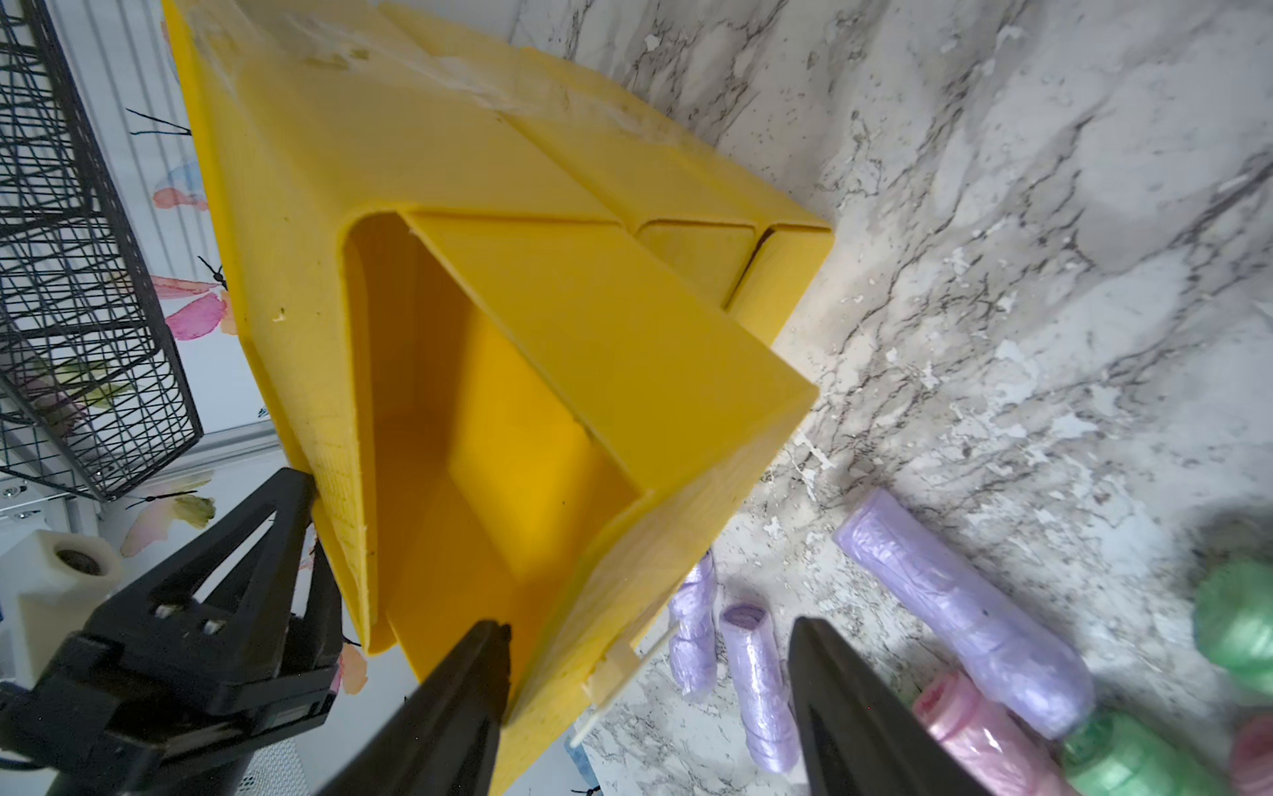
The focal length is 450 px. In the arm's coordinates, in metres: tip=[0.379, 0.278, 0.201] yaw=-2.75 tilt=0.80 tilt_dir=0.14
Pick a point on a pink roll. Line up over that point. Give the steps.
Pink roll: pixel (970, 725)
Going straight down, the gripper lands at: (914, 420)
Gap right in the image ≈ 0.050 m
Gap up in the image ≈ -0.125 m
Image right, in the arm's axes = (cos(yaw), sin(yaw)) = (cos(-2.75), sin(-2.75)) = (-0.924, -0.382)
Image up, in the arm's axes = (-sin(yaw), cos(yaw)) = (0.382, -0.924)
Move = gap right * image right + gap up * image up = 0.050 * (-0.924, -0.382) + (-0.125) * (0.382, -0.924) = (-0.094, 0.096) m
Target = tip + move = (0.379, 0.278) + (-0.094, 0.096) = (0.285, 0.374) m
Length of the move = sqrt((-0.094)^2 + 0.096^2) = 0.134 m
Lined up before moving (within 0.02 m)? 0.134 >= 0.02, so no
